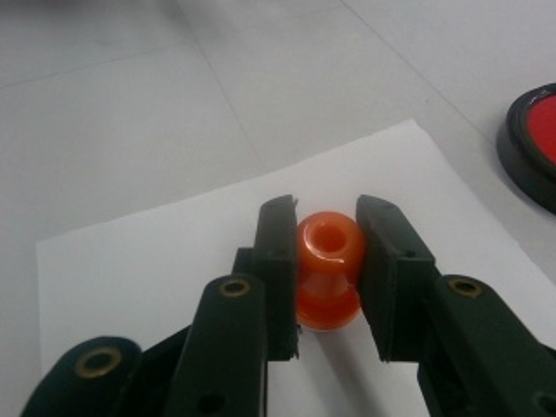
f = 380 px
Prompt: How far back from the lens is the small orange stamp at pixel (329, 264)? Measure in millimeters.
Response: 90mm

Prompt: How far back from the lens is the spot at (496, 160)? Measure in millimeters.
Response: 146mm

Prompt: How far back from the lens is the spot at (270, 296)? Measure in millimeters.
Response: 75mm

Prompt: How far back from the lens is the spot at (449, 377)? Measure in millimeters.
Response: 62mm

Prompt: How far back from the lens is the spot at (456, 145)? Measure in millimeters.
Response: 152mm

